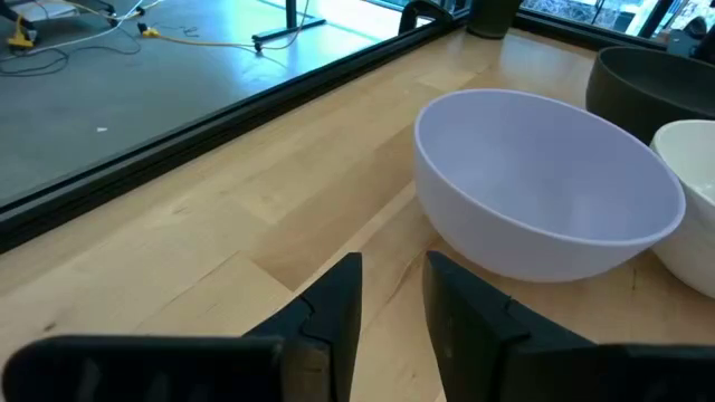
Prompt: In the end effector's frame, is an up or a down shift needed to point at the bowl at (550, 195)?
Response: Down.

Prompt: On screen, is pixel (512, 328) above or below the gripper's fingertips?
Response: Below.

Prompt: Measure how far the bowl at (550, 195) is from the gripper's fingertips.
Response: About 21 centimetres.

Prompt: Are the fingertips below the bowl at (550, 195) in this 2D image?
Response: Yes.

